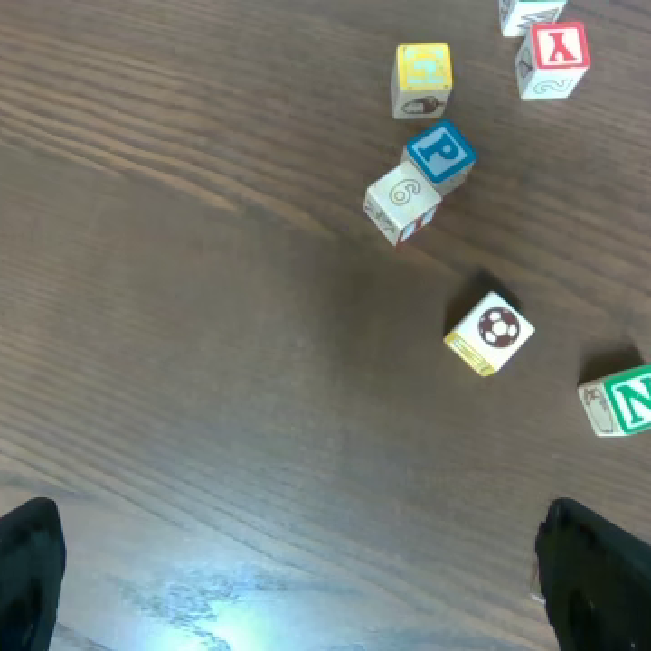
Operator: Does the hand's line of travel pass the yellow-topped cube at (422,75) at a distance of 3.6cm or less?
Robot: no
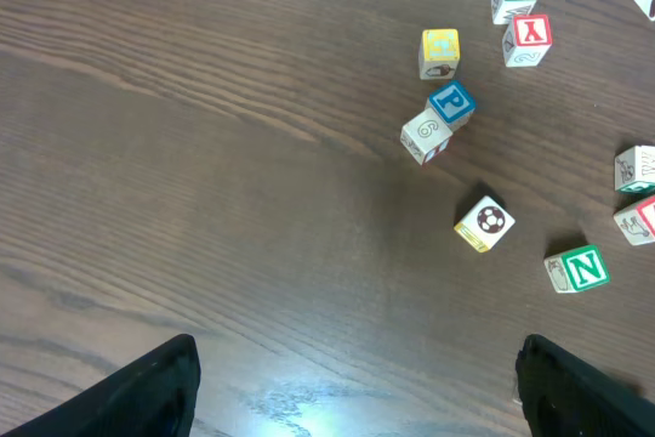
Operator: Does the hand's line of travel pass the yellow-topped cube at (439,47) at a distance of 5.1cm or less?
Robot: no
